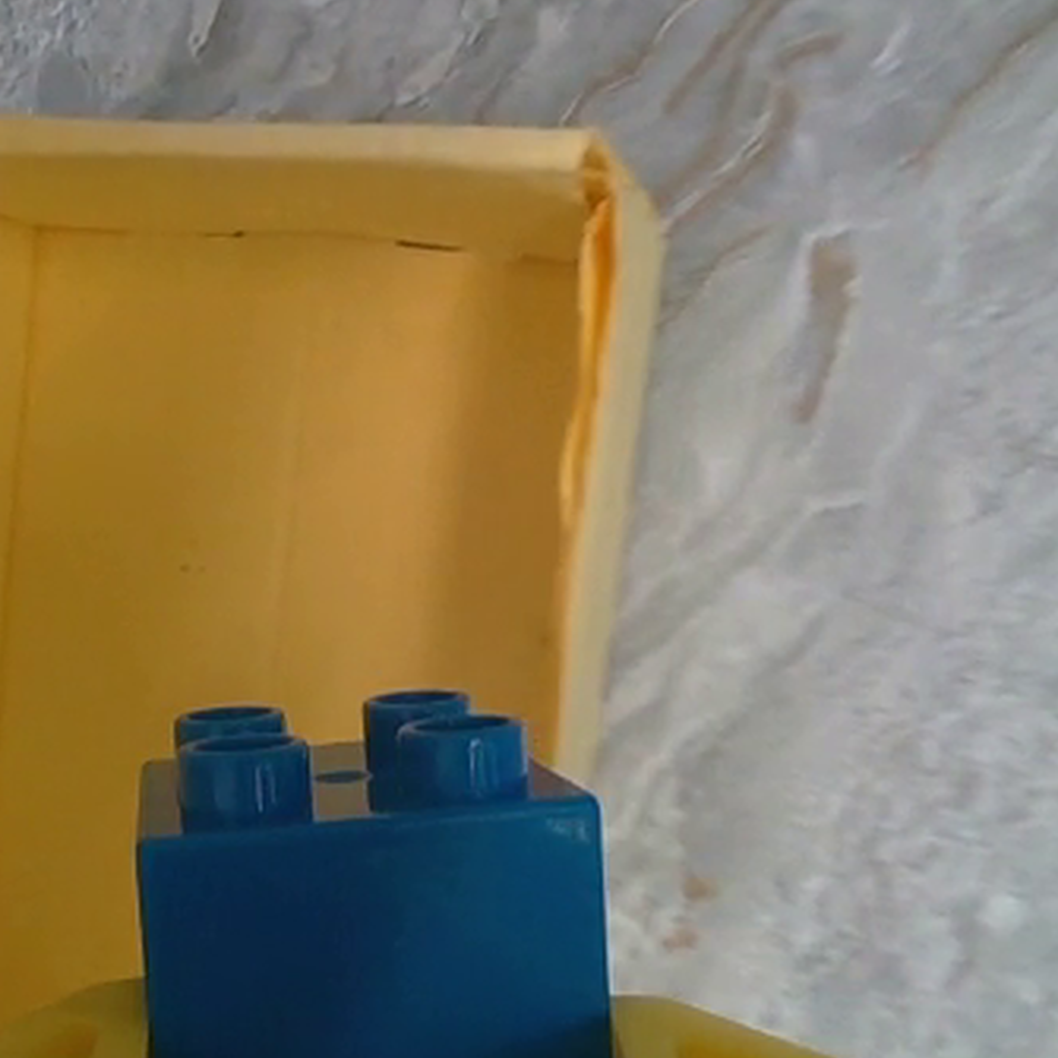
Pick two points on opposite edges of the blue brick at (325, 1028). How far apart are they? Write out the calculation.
Physical size ≈ 3.1 cm
Opposite edges: (149, 1037), (610, 1015)
Apparent size = sqrt((610 - 149)^2 + (1037 - 1015)^2) = 462 px
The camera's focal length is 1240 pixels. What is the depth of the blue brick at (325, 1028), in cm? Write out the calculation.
Depth = focal length * physical size / apparent size = 1240 * 3.1 / 462 = 8.3 cm
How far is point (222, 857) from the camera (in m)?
0.082
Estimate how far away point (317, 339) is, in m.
0.185
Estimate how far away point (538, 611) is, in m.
0.176
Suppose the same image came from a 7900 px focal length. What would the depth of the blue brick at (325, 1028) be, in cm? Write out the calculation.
Depth = focal length * physical size / apparent size = 7900 * 3.1 / 462 = 53.0 cm
